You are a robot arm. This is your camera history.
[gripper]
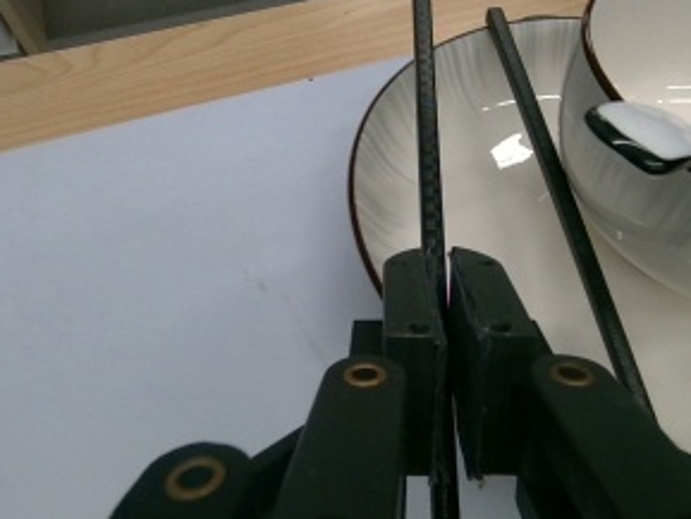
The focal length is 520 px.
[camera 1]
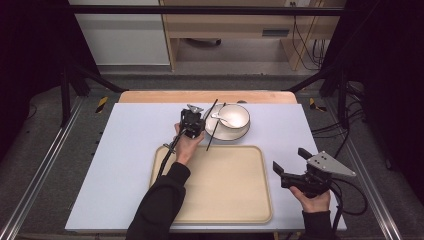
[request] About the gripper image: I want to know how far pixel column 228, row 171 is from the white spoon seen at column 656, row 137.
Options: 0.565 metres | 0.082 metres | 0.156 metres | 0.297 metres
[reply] 0.156 metres
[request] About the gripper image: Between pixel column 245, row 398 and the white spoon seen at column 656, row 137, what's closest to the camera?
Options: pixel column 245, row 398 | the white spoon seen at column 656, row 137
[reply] the white spoon seen at column 656, row 137
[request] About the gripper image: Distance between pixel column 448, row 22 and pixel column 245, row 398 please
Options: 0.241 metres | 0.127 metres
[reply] 0.241 metres
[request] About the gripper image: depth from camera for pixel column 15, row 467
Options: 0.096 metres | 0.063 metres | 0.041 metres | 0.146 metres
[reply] 0.146 metres
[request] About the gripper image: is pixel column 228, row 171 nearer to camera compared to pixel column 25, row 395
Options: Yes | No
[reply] No
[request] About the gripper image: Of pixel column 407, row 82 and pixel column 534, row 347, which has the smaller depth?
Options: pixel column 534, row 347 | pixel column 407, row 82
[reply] pixel column 534, row 347
